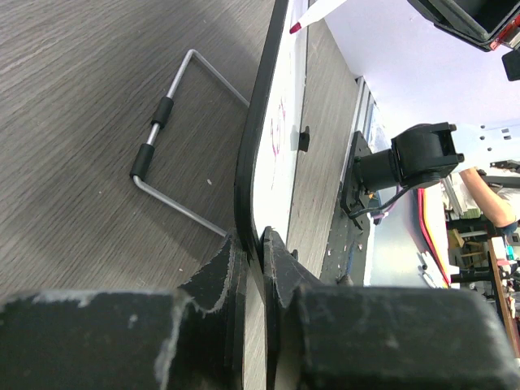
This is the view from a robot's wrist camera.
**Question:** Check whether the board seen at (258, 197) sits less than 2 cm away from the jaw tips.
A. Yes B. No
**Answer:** B. No

